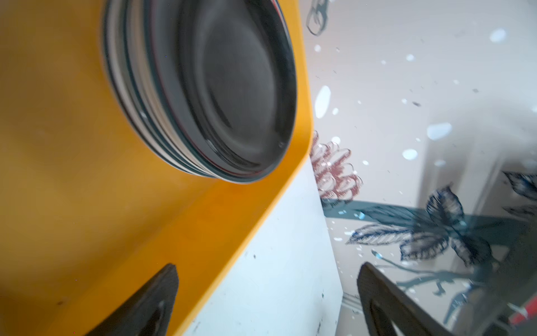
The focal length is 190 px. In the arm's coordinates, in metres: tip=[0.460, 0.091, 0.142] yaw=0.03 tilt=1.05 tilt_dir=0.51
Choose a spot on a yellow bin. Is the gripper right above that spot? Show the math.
Yellow bin: at (103, 215)
Spot straight below the gripper: (144, 224)
Error right in the picture ≈ -0.027 m
Error up in the picture ≈ 0.014 m
Picture right, in the arm's axes = (cos(yaw), sin(yaw)) = (cos(0.03), sin(0.03)) = (1.000, 0.030)
Picture up, in the arm's axes = (-sin(yaw), cos(yaw)) = (-0.030, 1.000)
Move = error right × picture right + error up × picture up = -0.027 × (1.000, 0.030) + 0.014 × (-0.030, 1.000) = (-0.027, 0.013) m
Target = tip + move = (0.460, 0.091) + (-0.027, 0.013) = (0.433, 0.104) m
Length of the move = √((-0.027)² + 0.013²) = 0.030 m
Lined up (within 0.02 m)? 0.030 ≥ 0.02, so no
